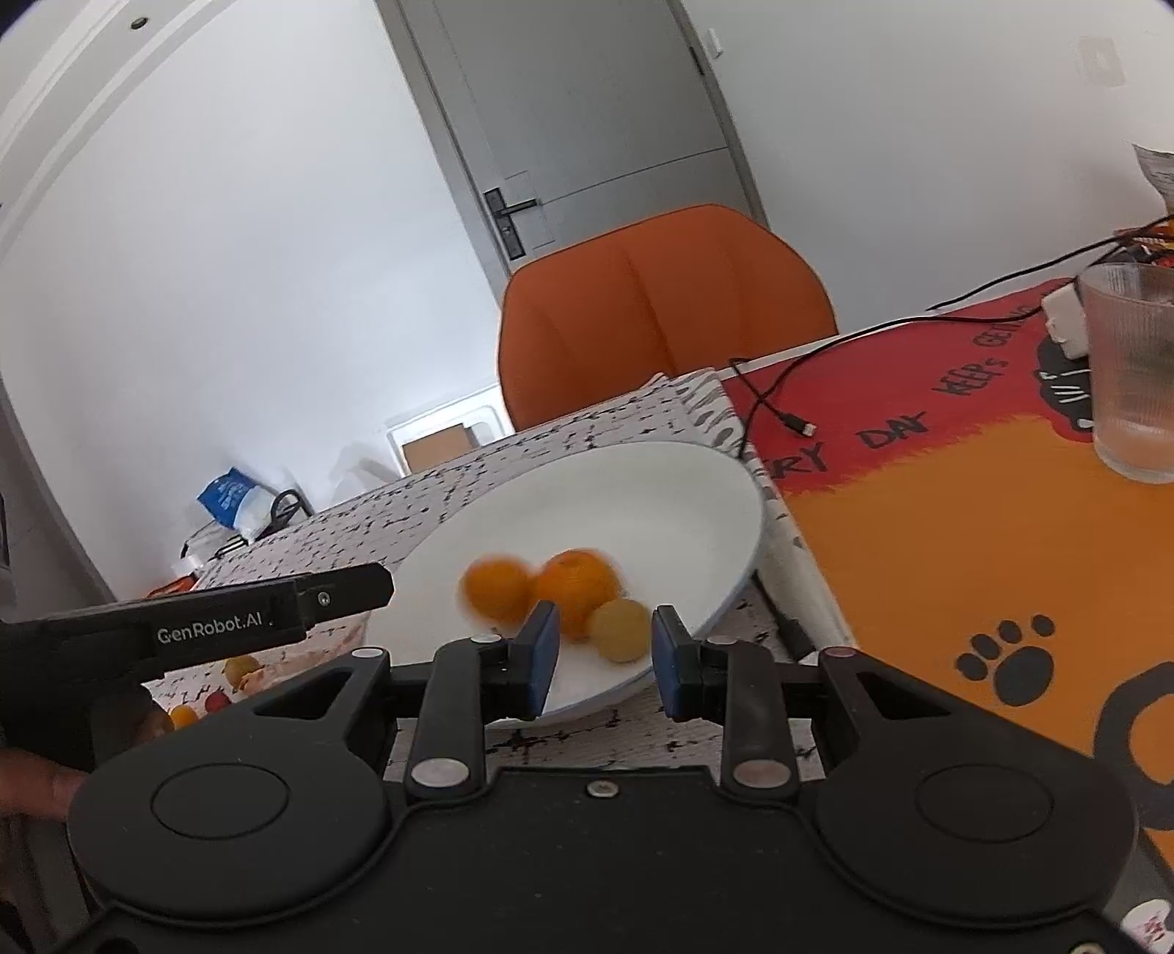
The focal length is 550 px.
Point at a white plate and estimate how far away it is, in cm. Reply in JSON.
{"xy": [624, 500], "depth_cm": 31.6}
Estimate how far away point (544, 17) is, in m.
1.220
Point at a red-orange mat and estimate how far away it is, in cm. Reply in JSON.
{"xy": [991, 529], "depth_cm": 21.3}
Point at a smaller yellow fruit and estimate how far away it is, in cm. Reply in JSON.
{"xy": [621, 630], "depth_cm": 21.3}
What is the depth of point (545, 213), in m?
1.513
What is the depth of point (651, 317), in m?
0.774
